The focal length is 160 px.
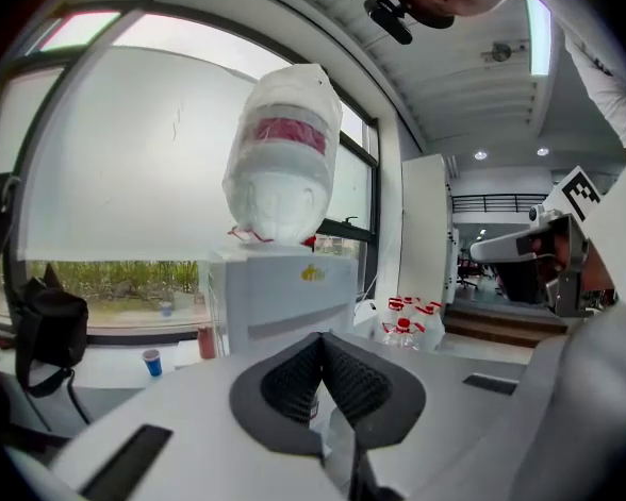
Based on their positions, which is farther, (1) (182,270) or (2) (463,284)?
(2) (463,284)

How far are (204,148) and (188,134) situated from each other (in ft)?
0.370

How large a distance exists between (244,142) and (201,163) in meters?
0.588

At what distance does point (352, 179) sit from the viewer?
1.367m

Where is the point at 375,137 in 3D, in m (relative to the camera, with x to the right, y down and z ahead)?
(0.722, -1.341, 1.609)

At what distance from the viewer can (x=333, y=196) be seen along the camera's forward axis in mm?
1204

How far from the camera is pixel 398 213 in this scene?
1438mm

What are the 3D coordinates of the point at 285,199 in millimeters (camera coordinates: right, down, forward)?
(-51, -96, 293)

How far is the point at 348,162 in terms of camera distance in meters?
1.313

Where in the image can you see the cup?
(153, 362)

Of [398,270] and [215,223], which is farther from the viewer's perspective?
[398,270]

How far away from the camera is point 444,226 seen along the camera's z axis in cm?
112.2

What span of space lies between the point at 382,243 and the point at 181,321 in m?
1.684

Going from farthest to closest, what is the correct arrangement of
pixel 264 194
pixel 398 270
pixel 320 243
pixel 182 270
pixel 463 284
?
pixel 463 284
pixel 398 270
pixel 320 243
pixel 182 270
pixel 264 194

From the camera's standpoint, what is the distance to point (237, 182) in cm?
27.8

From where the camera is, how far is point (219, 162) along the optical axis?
0.708 metres

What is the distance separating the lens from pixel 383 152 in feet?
5.118

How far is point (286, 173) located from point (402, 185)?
155.1 centimetres
